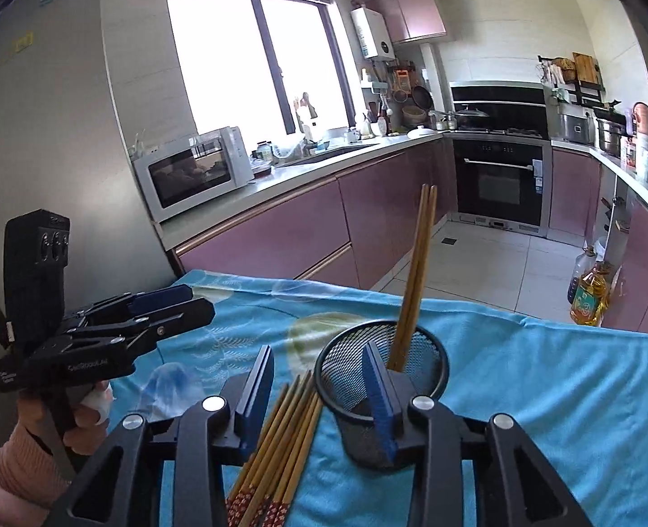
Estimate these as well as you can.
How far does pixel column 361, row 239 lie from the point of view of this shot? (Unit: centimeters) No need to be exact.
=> 137 centimeters.
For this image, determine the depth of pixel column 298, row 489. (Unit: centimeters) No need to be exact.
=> 18 centimeters.
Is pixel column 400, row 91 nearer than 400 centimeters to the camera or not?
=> Yes.
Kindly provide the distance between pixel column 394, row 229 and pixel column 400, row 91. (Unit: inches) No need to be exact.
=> 64 inches.
